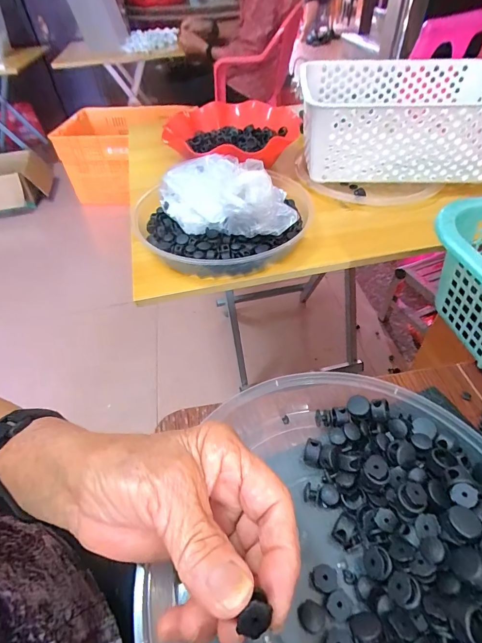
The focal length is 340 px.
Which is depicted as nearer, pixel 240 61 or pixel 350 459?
pixel 350 459

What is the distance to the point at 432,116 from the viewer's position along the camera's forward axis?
1.457 ft

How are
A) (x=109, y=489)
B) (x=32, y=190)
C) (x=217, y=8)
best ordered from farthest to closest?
(x=217, y=8) → (x=32, y=190) → (x=109, y=489)

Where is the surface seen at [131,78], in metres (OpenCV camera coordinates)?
(-0.648, -1.434, 2.034)

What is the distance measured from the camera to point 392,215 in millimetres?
490

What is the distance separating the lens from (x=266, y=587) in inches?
5.38

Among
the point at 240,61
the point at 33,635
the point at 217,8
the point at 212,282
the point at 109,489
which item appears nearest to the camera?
the point at 109,489

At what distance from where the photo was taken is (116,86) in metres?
2.042

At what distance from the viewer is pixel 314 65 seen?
562mm

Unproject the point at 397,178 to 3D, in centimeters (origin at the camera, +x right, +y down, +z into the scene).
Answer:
(23.7, -21.6, 52.0)

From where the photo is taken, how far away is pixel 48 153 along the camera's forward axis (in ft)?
7.135

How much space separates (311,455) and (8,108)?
2406 mm

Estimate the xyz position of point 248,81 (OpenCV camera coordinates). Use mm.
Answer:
(37, -1122, 1608)

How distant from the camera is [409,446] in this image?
0.230m

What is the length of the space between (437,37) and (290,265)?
1184mm

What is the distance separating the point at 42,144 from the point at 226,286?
225.0 cm

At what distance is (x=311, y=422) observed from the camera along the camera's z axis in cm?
27.8

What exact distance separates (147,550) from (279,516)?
2.85 inches

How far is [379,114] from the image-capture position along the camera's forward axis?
17.39 inches

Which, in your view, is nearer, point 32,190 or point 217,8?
point 32,190

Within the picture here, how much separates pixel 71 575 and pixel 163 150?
2.138 ft

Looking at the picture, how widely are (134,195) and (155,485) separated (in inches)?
22.09
